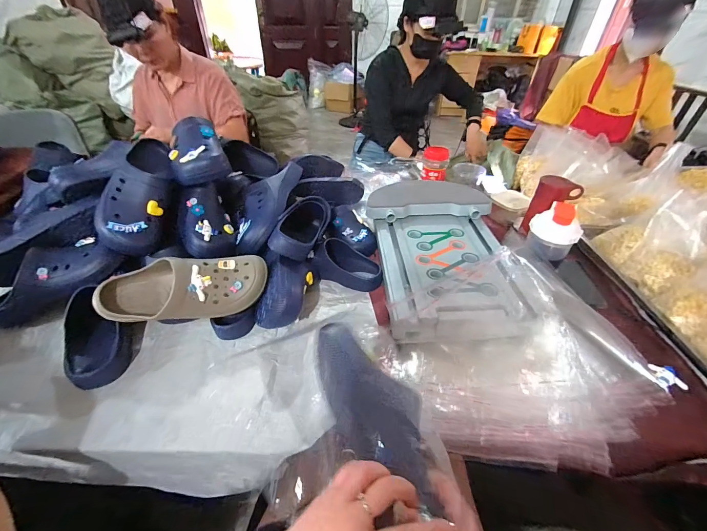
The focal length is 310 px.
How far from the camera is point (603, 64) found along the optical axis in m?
1.24

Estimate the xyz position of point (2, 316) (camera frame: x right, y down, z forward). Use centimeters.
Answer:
(-68.2, 9.9, 59.4)

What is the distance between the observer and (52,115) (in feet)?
4.66

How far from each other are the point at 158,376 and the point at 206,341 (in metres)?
0.10

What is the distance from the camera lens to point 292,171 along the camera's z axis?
801 millimetres

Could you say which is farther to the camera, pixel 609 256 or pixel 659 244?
pixel 609 256

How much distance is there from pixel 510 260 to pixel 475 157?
3.426 feet

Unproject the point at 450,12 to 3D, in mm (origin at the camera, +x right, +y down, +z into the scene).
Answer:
(349, -915, 1105)

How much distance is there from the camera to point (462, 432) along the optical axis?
0.48 meters

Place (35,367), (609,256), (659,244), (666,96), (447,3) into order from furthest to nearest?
(666,96)
(447,3)
(609,256)
(659,244)
(35,367)

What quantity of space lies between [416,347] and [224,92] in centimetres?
126.0

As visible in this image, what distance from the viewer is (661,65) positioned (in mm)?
1239

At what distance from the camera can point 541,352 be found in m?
0.58

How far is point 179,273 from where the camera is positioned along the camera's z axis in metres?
0.54

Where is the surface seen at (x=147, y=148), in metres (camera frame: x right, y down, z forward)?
(-0.484, -0.274, 0.720)

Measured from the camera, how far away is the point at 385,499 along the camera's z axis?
27.6 cm

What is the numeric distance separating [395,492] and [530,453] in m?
0.30

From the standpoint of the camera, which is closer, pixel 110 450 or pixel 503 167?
pixel 110 450

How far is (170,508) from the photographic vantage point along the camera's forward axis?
2.009ft

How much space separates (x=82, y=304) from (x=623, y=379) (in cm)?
100.2

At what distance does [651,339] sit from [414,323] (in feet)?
1.69

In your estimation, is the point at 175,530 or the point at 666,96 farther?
the point at 666,96

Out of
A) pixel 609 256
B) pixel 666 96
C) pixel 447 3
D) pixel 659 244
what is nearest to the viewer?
pixel 659 244
